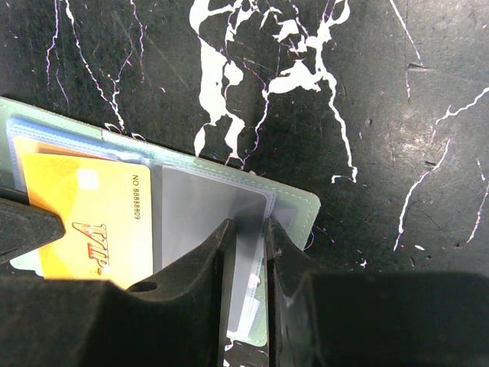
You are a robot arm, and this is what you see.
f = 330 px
Q1. From the jaws, how far left or right is the card holder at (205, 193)? No need to be exact. Tell me briefly.
A1. Estimate: 2 centimeters to the left.

Q2. If I'm looking through this camera, how far away is the card holder? No need to be exact. Tell me briefly.
A2. The camera is 15 centimeters from the card holder.

